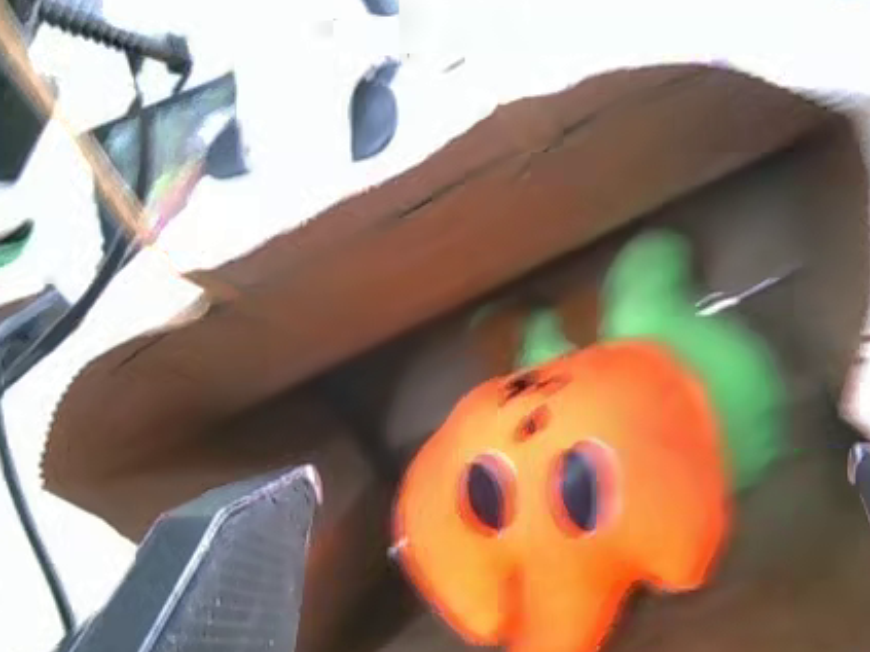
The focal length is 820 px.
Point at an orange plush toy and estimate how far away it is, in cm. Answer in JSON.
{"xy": [578, 482], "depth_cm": 18.9}
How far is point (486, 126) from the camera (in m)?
0.146
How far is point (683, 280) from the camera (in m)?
0.226
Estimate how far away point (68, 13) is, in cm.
15.3
